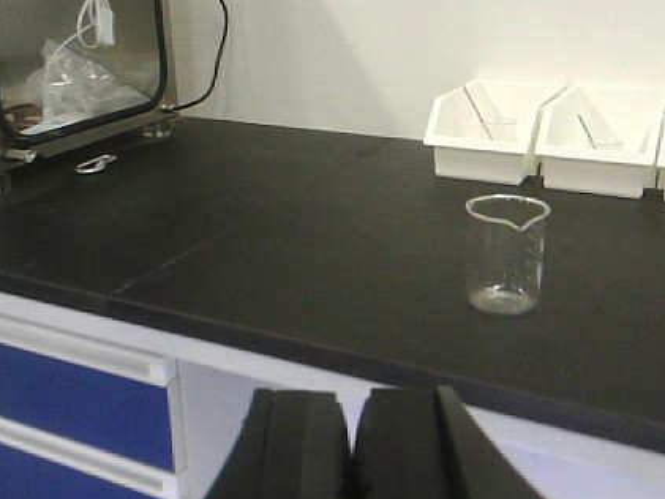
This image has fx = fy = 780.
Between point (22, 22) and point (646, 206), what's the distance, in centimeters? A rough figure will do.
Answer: 91 cm
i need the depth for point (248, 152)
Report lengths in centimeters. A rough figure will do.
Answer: 131 cm
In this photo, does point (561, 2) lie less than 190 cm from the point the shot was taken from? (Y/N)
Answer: Y
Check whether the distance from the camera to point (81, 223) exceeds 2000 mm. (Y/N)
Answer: N
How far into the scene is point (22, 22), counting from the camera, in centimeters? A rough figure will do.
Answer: 114 cm
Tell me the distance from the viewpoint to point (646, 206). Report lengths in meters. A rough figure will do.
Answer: 1.02 m
